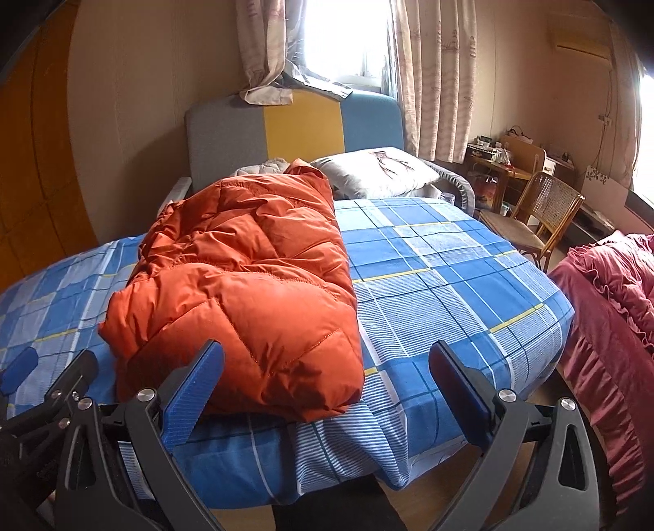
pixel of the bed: <450, 285>
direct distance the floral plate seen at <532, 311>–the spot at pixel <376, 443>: not in frame
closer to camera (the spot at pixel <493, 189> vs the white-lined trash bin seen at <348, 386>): no white-lined trash bin in view
